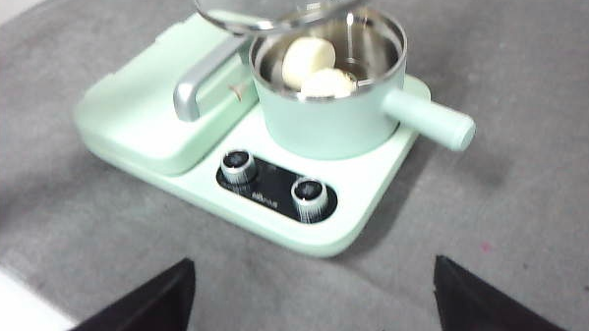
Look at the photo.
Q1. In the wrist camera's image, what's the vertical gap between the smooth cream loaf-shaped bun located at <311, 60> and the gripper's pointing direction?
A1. 0.9 cm up

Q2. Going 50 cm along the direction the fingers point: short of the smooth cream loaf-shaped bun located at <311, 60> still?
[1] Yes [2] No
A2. 2

